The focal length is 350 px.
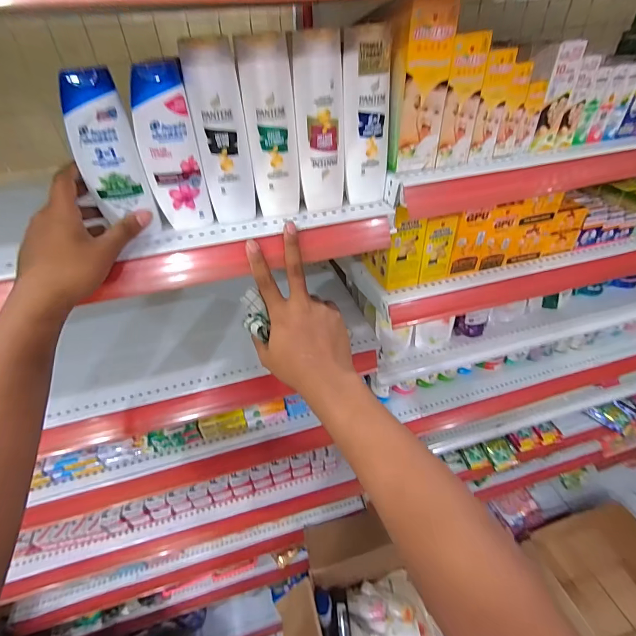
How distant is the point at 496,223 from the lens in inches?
20.54

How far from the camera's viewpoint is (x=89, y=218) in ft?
1.30

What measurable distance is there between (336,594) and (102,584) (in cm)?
57.0

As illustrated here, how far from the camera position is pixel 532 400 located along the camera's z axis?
0.93 m

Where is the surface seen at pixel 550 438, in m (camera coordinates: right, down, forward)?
(0.680, 0.346, 1.072)

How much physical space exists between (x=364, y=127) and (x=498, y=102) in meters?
0.17

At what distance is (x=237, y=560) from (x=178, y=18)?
4.197 ft

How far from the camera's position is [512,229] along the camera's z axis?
0.54m

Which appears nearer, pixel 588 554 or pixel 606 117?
pixel 606 117

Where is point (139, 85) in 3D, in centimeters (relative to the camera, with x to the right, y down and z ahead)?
(-17.1, -22.3, 32.0)

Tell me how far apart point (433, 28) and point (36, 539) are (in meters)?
1.08

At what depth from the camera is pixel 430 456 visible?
0.33m

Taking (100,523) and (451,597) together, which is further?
(100,523)

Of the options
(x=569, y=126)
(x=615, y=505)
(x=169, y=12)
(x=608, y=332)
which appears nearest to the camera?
(x=569, y=126)

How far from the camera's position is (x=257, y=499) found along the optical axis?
0.84 m

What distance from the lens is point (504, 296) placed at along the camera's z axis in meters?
0.68

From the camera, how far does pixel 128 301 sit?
0.68m

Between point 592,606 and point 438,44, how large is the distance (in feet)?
6.03

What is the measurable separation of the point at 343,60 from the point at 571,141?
34.5 centimetres

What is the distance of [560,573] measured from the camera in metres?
1.30

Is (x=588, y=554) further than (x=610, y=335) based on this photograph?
Yes

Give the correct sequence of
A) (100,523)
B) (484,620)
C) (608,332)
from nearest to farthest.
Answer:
(484,620) < (100,523) < (608,332)

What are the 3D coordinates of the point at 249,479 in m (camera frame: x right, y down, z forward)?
(-0.152, 0.348, 0.789)
